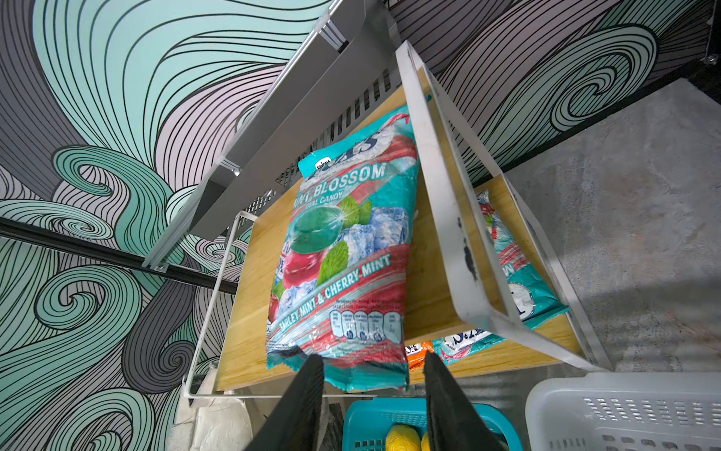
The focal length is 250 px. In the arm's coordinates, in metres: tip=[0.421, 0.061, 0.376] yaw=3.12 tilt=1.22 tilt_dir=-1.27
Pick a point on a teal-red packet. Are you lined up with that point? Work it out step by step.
Teal-red packet: at (343, 250)
Going straight down, the gripper lands at: (398, 372)
Error right in the image ≈ -0.018 m
Error up in the image ≈ 0.055 m
Image right, in the arm's axes = (cos(yaw), sin(yaw)) = (cos(3.12), sin(3.12)) = (-1.000, 0.022)
Image up, in the arm's axes = (-sin(yaw), cos(yaw)) = (-0.022, -1.000)
Move = error right * image right + error up * image up = -0.018 * (-1.000, 0.022) + 0.055 * (-0.022, -1.000) = (0.017, -0.055) m
New position = tip + move = (0.421, 0.061) + (0.017, -0.055) = (0.438, 0.006) m
Distance to move = sqrt(0.017^2 + (-0.055)^2) = 0.058 m
Lined up (within 0.02 m)? 0.058 >= 0.02, so no
